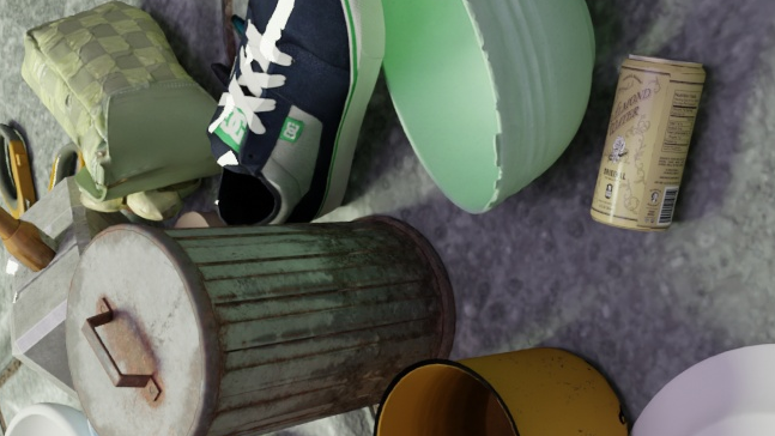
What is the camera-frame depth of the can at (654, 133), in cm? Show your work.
Edge pixels: (665, 59), (629, 229)
Real size parallel to the image plane ≈ 8.4 cm
Apparent size = √((665 - 629)² + (229 - 59)²) = 174 px
Focal length ≈ 1100 px
Depth = focal length × real size / apparent size = 1100 × 8.4 / 174 = 53.1 cm
